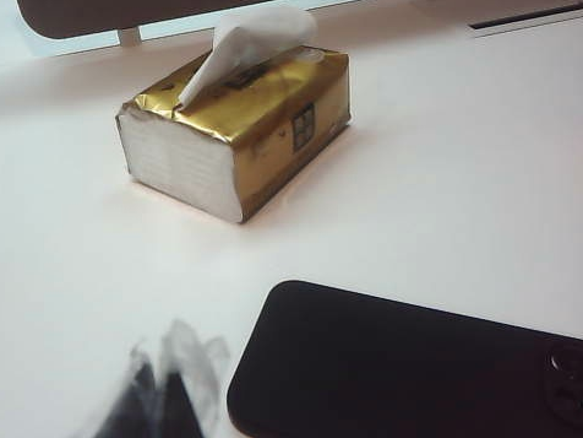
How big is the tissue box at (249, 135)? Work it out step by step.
Physical span ≈ 15.5 cm
Endpoints: (122, 145), (342, 128)
Span in pixels = √((342 - 122)² + (145 - 128)²) = 221 px
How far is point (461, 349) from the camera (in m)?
0.233
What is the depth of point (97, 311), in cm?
29.1
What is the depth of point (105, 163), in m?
0.411
